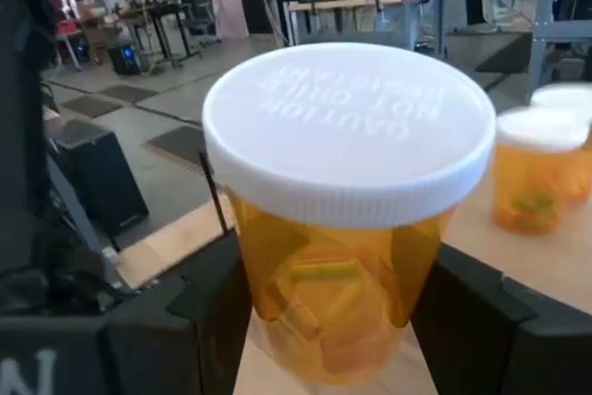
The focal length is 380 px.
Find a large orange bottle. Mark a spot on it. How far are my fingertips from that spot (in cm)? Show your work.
Where the fingertips would meet: pixel (325, 248), depth ≈ 10.9 cm
Large orange bottle: pixel (349, 227), depth ≈ 6.1 cm
Ahead = object depth - fingertip depth = 6.1 - 10.9 = -4.8 cm
Right of the fingertips ≈ -0.1 cm
Down from the fingertips ≈ -1.1 cm
Distance = sqrt(ahead^2 + right^2 + down^2) = sqrt((-4.8)^2 + (-0.1)^2 + (-1.1)^2) = 4.9 cm
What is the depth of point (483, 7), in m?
3.48
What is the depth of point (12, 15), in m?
0.37
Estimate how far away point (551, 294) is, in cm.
37.4
